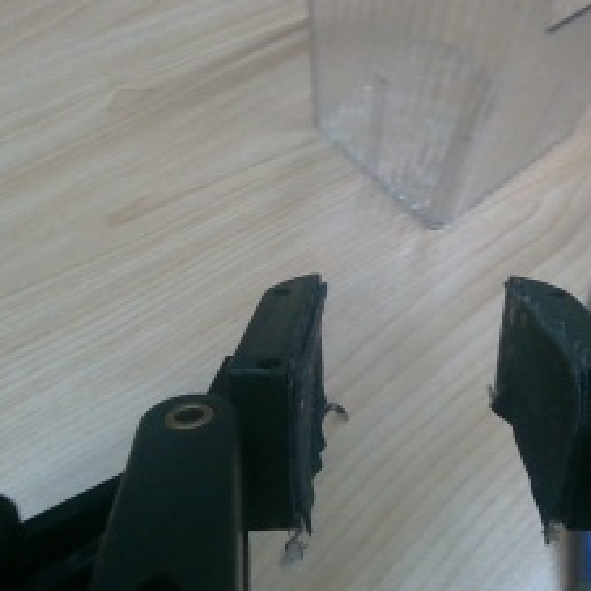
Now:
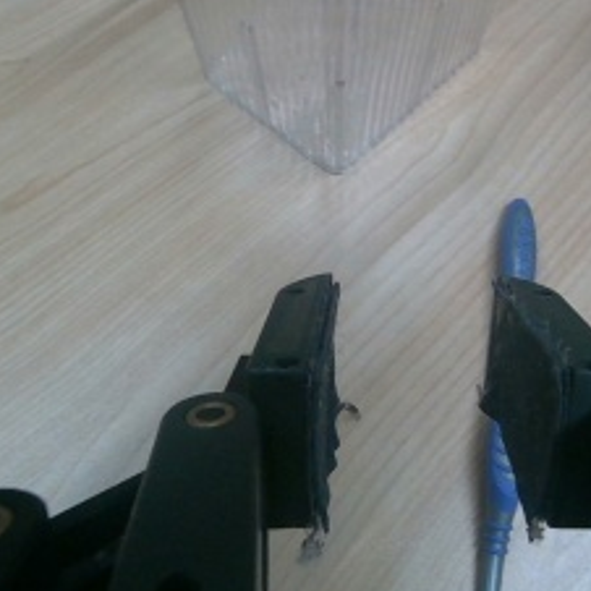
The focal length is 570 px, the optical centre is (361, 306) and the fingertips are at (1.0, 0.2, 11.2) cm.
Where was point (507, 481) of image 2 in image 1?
out of view
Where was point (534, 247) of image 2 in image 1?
out of view
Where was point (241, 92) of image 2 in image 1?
[350, 142]
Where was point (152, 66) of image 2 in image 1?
[265, 110]
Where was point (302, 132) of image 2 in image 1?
[407, 185]
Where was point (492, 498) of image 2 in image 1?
[586, 574]
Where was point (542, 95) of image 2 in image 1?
out of view
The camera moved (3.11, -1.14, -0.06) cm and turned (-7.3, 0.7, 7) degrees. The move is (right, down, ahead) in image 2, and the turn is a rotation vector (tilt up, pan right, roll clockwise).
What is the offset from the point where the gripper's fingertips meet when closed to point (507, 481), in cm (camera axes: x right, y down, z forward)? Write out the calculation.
In image 1: out of view, so can't triangulate
Depth by eye ≈ 17.5 cm
Right of the camera = (x − centre x) × depth ÷ focal length = (507 − 361) × 17.5 ÷ 570 = 4.5 cm
Down from the camera = (y − centre y) × depth ÷ focal length = (481 − 306) × 17.5 ÷ 570 = 5.4 cm
Offset = (right, down, depth) − fingertips = (4.5, 5.4, 17.5) − (1.0, 0.2, 11.2) = (3.5, 5.2, 6.3) cm
If I closed now, would that point be between the fingertips? no
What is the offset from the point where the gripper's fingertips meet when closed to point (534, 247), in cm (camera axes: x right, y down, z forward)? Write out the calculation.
In image 1: out of view, so can't triangulate
Depth by eye ≈ 21.1 cm
Right of the camera = (x − centre x) × depth ÷ focal length = (534 − 361) × 21.1 ÷ 570 = 6.4 cm
Down from the camera = (y − centre y) × depth ÷ focal length = (247 − 306) × 21.1 ÷ 570 = -2.2 cm
Offset = (right, down, depth) − fingertips = (6.4, -2.2, 21.1) − (1.0, 0.2, 11.2) = (5.4, -2.4, 9.9) cm
If I closed now, would that point be between the fingertips? no
